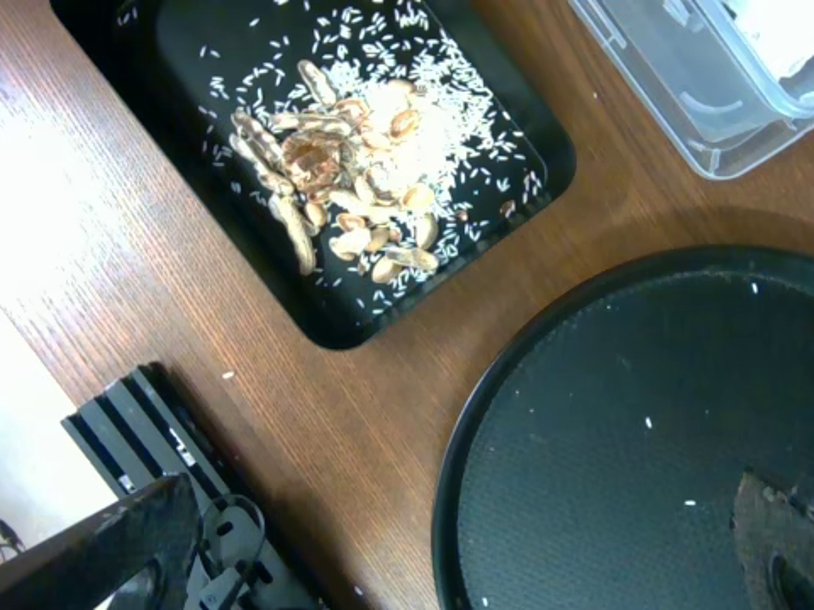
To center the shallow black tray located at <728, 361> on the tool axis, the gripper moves 168 mm right and 118 mm down.
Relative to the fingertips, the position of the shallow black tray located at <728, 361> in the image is higher.
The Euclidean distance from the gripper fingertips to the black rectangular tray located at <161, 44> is 373 mm.
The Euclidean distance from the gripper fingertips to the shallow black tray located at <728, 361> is 313 mm.
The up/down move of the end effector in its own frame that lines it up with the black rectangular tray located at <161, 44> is 69 mm up.
